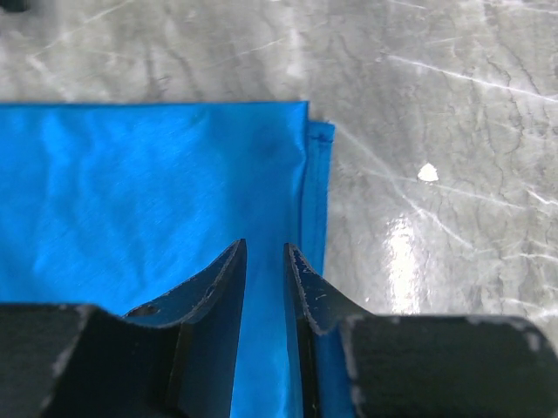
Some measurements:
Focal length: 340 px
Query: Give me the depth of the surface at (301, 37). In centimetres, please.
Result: About 16.1 centimetres.
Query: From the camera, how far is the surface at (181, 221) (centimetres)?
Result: About 16.9 centimetres.
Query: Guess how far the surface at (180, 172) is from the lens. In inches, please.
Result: About 6.5 inches.
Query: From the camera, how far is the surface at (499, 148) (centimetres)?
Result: About 15.9 centimetres.
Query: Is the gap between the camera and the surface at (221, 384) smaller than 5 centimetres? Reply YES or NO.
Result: NO.
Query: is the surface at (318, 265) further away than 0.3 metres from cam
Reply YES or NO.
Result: NO.
